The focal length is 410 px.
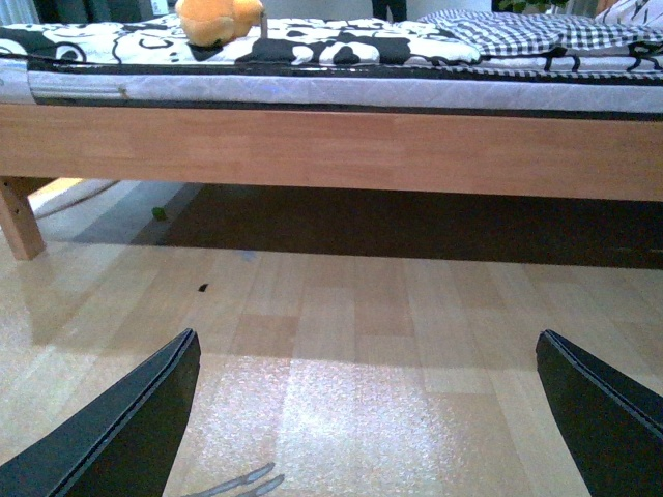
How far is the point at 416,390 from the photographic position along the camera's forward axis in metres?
0.768

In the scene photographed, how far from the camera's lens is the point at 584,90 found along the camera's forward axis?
0.807m

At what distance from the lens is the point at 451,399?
2.462ft

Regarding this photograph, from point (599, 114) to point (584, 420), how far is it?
939 mm

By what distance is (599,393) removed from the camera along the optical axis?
0.081 m

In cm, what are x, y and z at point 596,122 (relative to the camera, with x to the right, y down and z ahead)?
(52.5, -25.9, 81.0)

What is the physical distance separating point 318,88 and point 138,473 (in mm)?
846

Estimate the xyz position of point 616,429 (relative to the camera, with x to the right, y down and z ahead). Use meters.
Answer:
(0.054, 0.033, 0.078)

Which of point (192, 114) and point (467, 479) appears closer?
point (467, 479)

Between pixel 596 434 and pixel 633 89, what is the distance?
0.962 m

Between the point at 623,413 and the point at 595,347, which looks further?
the point at 595,347

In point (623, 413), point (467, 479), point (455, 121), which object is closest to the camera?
point (623, 413)

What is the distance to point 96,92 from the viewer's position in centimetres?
86.6

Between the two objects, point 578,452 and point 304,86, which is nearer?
point 578,452

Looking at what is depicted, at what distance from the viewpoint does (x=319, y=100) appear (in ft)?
2.768

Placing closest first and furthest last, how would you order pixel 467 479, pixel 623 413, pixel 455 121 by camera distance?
pixel 623 413 → pixel 467 479 → pixel 455 121

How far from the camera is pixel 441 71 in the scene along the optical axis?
826 millimetres

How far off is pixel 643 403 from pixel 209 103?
0.916m

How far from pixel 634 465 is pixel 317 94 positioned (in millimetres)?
848

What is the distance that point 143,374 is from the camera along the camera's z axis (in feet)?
0.277

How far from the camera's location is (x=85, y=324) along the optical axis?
914 millimetres

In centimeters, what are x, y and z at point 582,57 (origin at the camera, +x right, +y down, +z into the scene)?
(51.7, -40.4, 84.1)

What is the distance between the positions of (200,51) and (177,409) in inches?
38.73
